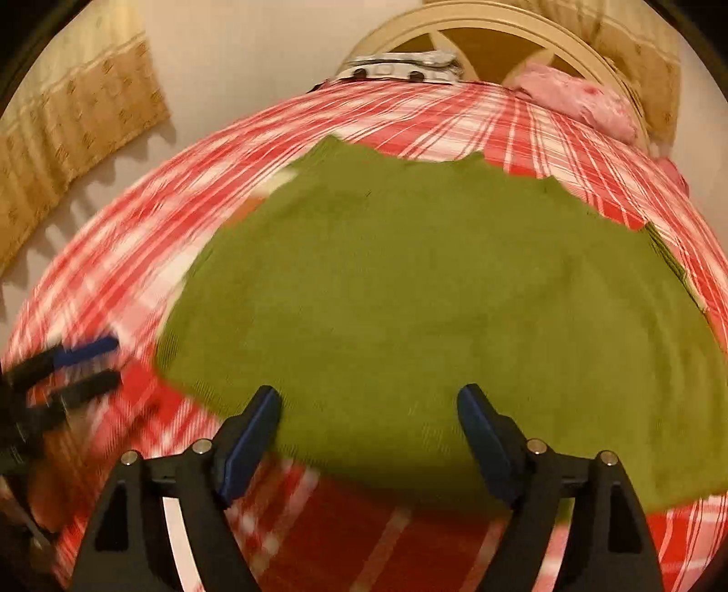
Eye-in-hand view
the spot at pixel (305, 270) observed depth	15.2 centimetres
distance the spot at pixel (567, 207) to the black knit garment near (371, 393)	no black knit garment visible
green sweater (x, y)	(409, 296)
the spot at pixel (322, 325) observed depth	13.2 centimetres
